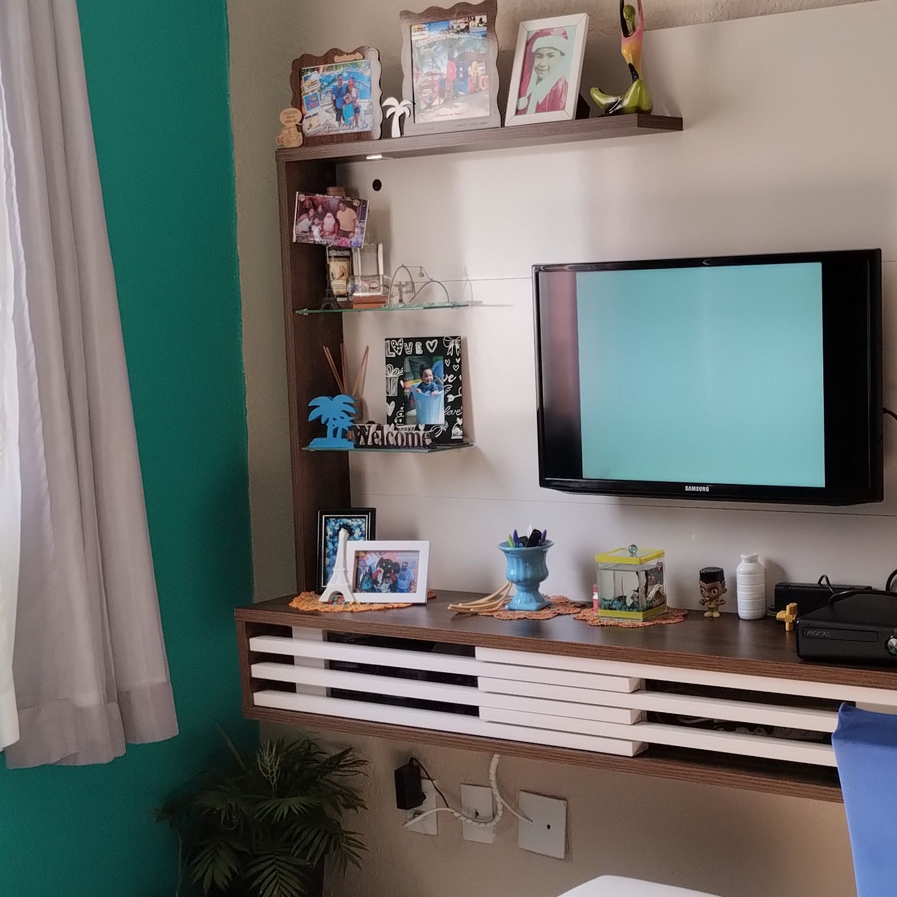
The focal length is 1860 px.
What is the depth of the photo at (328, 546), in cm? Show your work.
Endpoints: (323, 510), (323, 593)
Physical size ≈ 17.2 cm
Size in pixels = 593 - 510 = 83 px
Depth = focal length × physical size / size in pixels = 1860 × 17.2 / 83 = 385.4 cm
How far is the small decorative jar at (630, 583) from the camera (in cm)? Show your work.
Endpoints: (633, 543), (633, 621)
Physical size ≈ 14.5 cm
Size in pixels = 621 - 543 = 78 px
Depth = focal length × physical size / size in pixels = 1860 × 14.5 / 78 = 345.8 cm
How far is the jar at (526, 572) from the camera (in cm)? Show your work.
Endpoints: (532, 531), (545, 607)
Physical size ≈ 14.9 cm
Size in pixels = √((545 - 532)² + (607 - 531)²) = 77 px
Depth = focal length × physical size / size in pixels = 1860 × 14.9 / 77 = 359.9 cm
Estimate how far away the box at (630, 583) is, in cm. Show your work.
Endpoints: (633, 543), (633, 622)
Physical size ≈ 14.6 cm
Size in pixels = 622 - 543 = 79 px
Depth = focal length × physical size / size in pixels = 1860 × 14.6 / 79 = 343.7 cm
